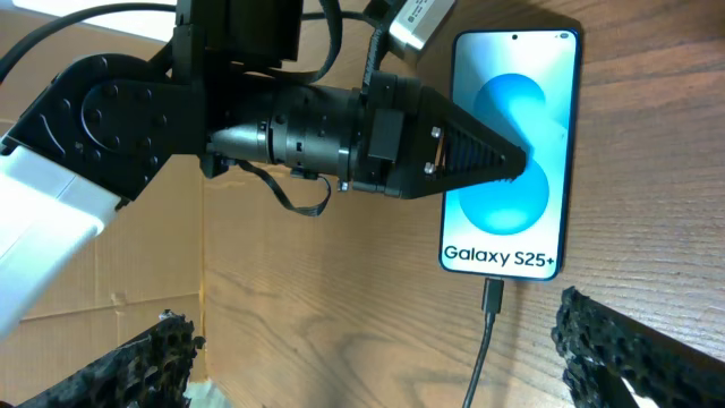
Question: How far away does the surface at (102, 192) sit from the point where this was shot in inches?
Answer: 7.1 inches

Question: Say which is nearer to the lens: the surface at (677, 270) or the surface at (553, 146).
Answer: the surface at (677, 270)

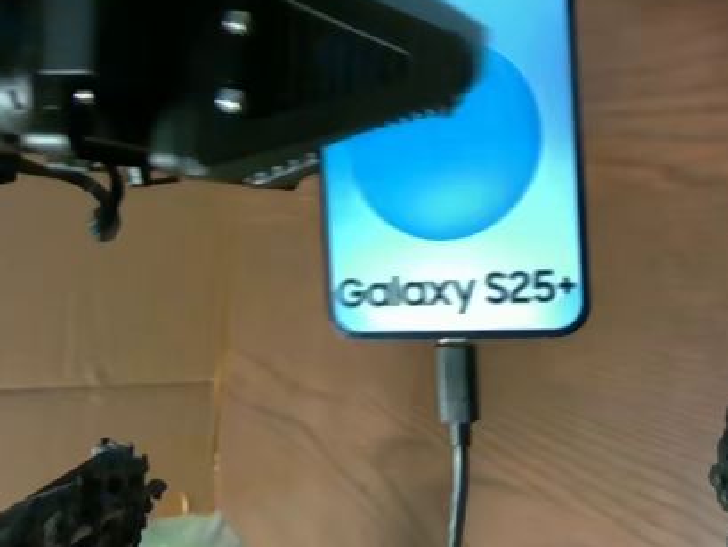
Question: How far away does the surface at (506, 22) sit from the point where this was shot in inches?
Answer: 5.8 inches

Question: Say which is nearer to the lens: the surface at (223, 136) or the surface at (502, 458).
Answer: the surface at (223, 136)

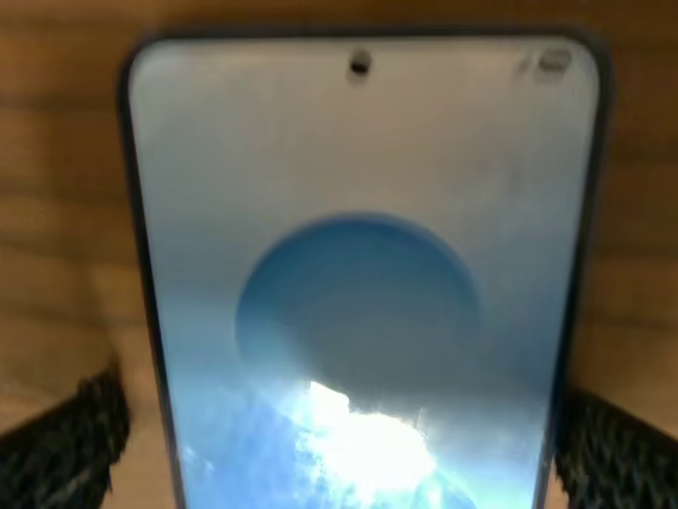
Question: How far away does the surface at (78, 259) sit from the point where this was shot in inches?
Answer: 3.4 inches

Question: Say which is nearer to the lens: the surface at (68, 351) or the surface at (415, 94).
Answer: the surface at (415, 94)

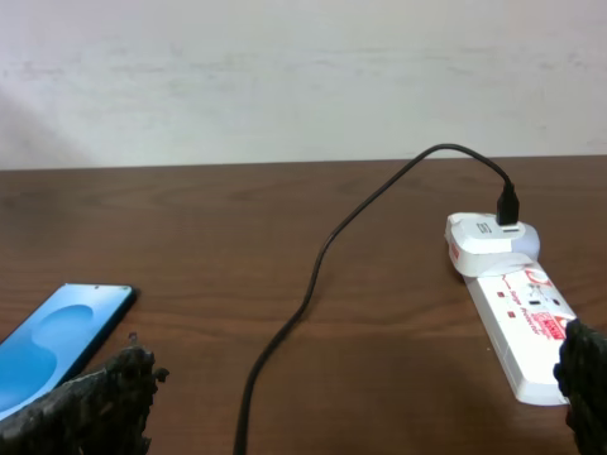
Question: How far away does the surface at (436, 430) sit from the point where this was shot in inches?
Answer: 9.7 inches

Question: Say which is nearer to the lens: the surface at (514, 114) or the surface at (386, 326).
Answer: the surface at (386, 326)

